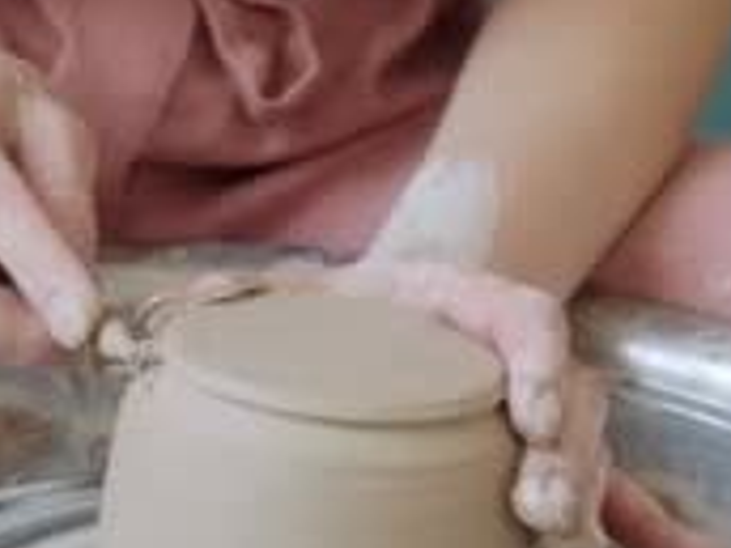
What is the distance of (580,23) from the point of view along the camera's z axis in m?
1.12

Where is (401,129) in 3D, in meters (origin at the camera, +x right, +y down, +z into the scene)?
(0.02, -0.06, 1.14)

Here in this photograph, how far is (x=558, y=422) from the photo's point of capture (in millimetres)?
803

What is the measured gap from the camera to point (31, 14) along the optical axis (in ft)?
3.52

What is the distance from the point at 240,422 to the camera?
76cm

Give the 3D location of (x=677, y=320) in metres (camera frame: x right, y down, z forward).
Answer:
(0.13, 0.02, 1.05)

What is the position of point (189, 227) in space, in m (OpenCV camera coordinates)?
(-0.08, -0.02, 1.11)

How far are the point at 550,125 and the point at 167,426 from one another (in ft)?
1.11

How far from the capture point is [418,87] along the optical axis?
115cm

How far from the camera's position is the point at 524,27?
1111 mm

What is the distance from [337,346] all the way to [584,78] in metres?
0.33

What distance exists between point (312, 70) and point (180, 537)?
0.35 m

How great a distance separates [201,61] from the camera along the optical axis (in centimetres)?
108

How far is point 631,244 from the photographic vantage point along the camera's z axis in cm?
109

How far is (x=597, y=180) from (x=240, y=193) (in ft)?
0.51

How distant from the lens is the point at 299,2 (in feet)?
3.59

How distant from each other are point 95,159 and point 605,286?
24 centimetres

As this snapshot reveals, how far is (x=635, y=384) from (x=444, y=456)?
28cm
